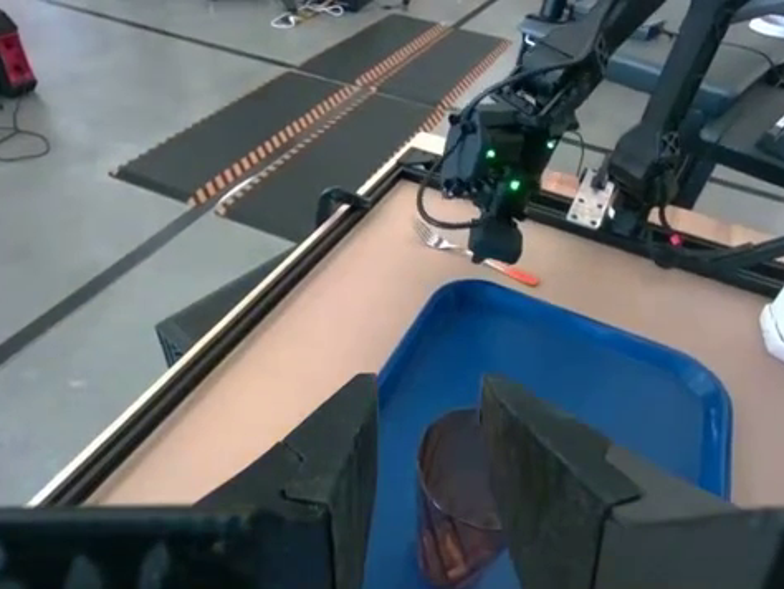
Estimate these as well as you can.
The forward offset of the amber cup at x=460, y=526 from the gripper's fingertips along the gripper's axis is 18.2 cm.
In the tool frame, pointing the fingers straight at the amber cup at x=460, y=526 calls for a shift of 4.1 cm right and 20.2 cm down.
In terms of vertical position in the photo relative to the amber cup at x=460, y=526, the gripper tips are further up.
